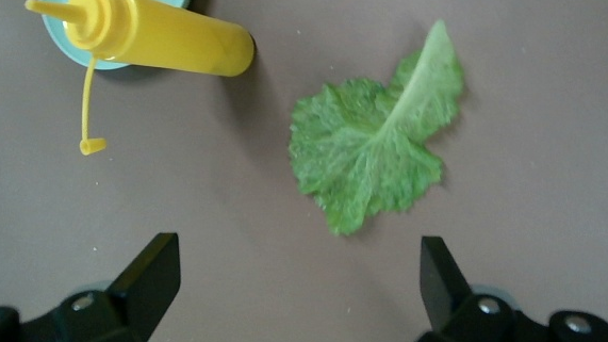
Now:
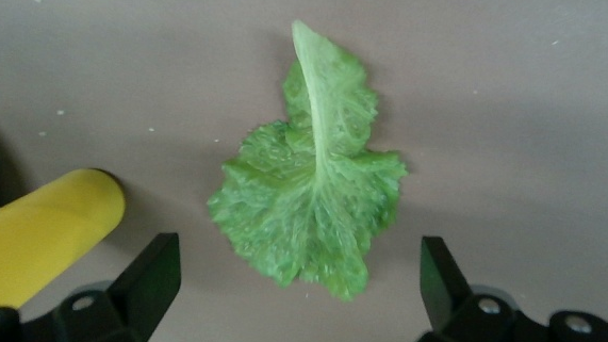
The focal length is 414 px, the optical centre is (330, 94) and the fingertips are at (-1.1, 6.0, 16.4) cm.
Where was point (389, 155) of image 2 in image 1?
[435, 158]
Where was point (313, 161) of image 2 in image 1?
[383, 122]
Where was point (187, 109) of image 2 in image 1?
[329, 35]
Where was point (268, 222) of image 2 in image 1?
[324, 142]
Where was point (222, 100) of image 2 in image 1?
[354, 44]
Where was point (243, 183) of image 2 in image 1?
[328, 103]
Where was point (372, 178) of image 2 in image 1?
[412, 167]
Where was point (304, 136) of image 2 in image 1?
[389, 102]
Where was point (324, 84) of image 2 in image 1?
[428, 73]
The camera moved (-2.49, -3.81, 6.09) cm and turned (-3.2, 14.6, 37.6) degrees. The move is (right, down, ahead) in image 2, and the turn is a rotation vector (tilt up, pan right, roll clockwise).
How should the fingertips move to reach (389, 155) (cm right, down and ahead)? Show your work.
Match in image 1: (435, 158)
Lens distortion: small
With the camera's turn undone = (435, 158) rotated by (3.2, -14.6, -37.6) degrees = (343, 93)
Parallax in y = 93 - 155 = -62 px
Pixels from centre = 93 - 94 = -1 px
Depth = (focal length * move down - pixels from centre * move ahead) / parallax = (414 * (-3.81) - (-1) * 6.09) / (-62) = (-1577.34 - (-6.09)) / (-62) = -1571.25 / (-62) = 25.3 cm
Right of the camera = (x - centre x) * depth / focal length = (389 - 330) * 25.3 / 414 = 3.6 cm
Down from the camera = (y - centre y) * depth / focal length = (155 - 94) * 25.3 / 414 = 3.7 cm
Offset = (right, down, depth) - fingertips = (3.6, 3.7, 25.3) - (-1.1, 6.0, 16.4) = (4.7, -2.3, 8.9) cm
Is that point where the fingertips would close? no
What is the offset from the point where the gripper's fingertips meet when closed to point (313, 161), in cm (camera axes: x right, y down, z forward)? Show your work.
Match in image 1: (383, 122)
Lens distortion: small
With the camera's turn undone = (383, 122) rotated by (3.2, -14.6, -37.6) degrees = (283, 96)
Parallax in y = 96 - 161 = -65 px
Pixels from centre = 96 - 94 = 2 px
Depth = (focal length * move down - pixels from centre * move ahead) / parallax = (414 * (-3.81) - 2 * 6.09) / (-65) = (-1577.34 - 12.18) / (-65) = -1589.52 / (-65) = 24.5 cm
Right of the camera = (x - centre x) * depth / focal length = (313 - 330) * 24.5 / 414 = -1.0 cm
Down from the camera = (y - centre y) * depth / focal length = (161 - 94) * 24.5 / 414 = 4.0 cm
Offset = (right, down, depth) - fingertips = (-1.0, 4.0, 24.5) - (-1.1, 6.0, 16.4) = (0.1, -2.0, 8.1) cm
Is that point where the fingertips would close? no
